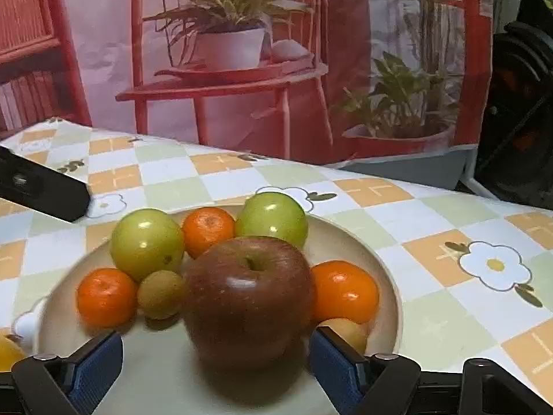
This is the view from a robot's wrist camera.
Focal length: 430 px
(1) Find the true width of the large red apple near 250,290. Answer in a sentence.
Solution: That'd be about 2.3 inches.
(2) How far from the large red apple near 250,290 is the beige round plate near 164,402? Tell me briefly.
Solution: About 2.9 inches, straight-line.
